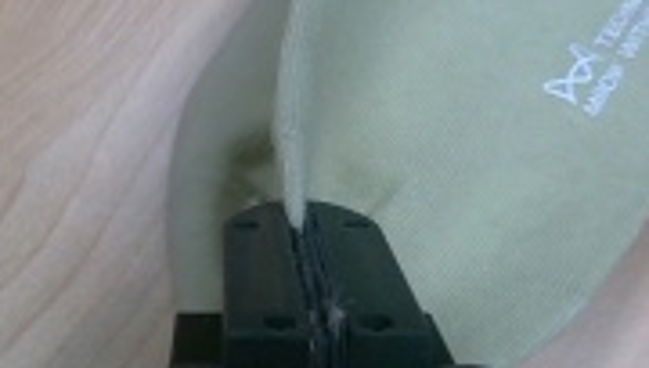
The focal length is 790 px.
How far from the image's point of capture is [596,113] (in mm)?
140

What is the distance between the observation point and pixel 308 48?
0.396 ft

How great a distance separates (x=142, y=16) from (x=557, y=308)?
0.348 feet

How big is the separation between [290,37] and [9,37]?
0.260ft

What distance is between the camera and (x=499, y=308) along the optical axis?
0.405ft

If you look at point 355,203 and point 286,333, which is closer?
point 286,333

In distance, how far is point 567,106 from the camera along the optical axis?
13.9 cm

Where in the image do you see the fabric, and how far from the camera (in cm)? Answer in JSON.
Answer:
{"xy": [517, 45], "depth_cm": 14.1}

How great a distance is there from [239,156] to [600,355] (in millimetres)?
78

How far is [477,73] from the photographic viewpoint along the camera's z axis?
13.7 cm

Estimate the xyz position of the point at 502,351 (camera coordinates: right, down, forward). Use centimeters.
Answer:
(2.7, 2.6, 12.1)

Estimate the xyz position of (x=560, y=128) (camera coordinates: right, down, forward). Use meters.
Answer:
(0.038, -0.009, 0.137)

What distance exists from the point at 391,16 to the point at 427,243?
0.039 m

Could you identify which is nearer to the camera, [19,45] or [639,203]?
[639,203]

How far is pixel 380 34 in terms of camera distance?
0.133 metres

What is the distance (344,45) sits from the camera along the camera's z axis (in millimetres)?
129

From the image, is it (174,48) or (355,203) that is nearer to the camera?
(355,203)

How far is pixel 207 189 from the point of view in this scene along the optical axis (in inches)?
5.81
